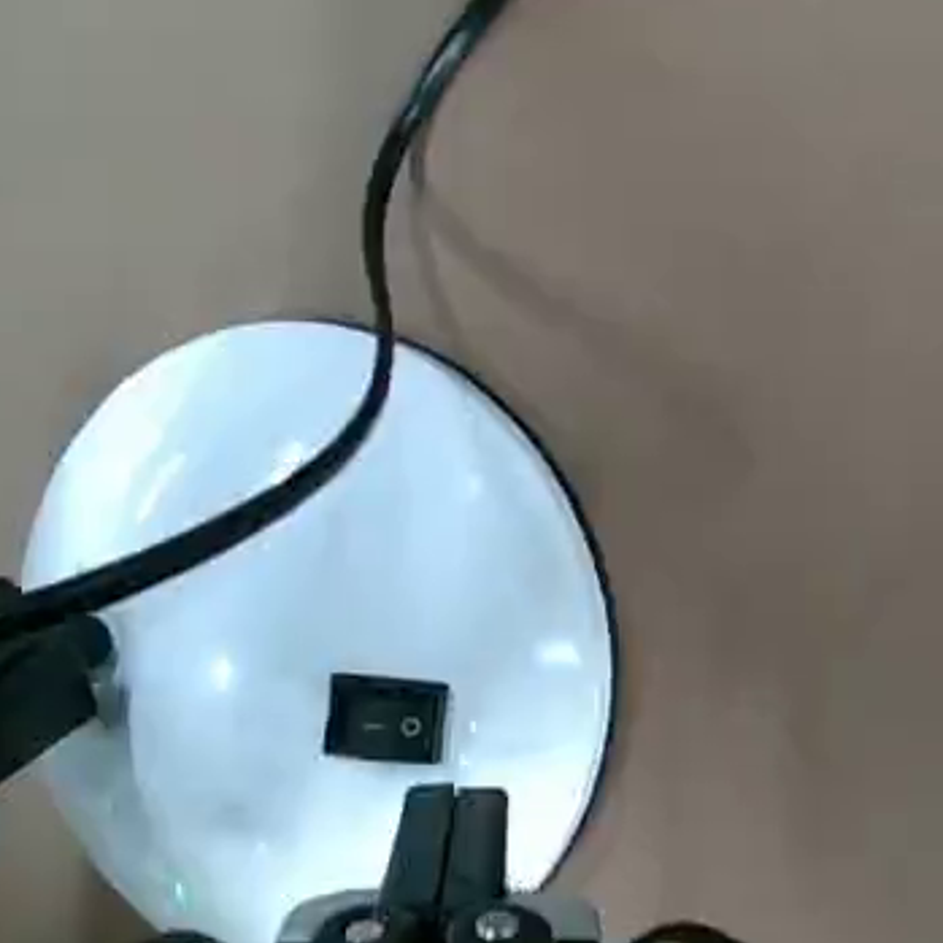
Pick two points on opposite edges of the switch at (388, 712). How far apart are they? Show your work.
Real size ≈ 1.6 cm
Edge pixels: (382, 763), (392, 680)
Size in the image = √((392 − 382)² + (763 − 680)²) = 84 px
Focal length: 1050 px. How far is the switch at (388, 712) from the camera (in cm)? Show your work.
Distance from the camera = focal length × real size ÷ size in the image = 1050 × 1.6 ÷ 84 = 20.0 cm
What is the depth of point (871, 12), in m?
0.187
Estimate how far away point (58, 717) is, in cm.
20.6
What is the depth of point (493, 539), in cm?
20.0
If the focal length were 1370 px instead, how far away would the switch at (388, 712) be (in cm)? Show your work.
Distance from the camera = focal length × real size ÷ size in the image = 1370 × 1.6 ÷ 84 = 26.1 cm
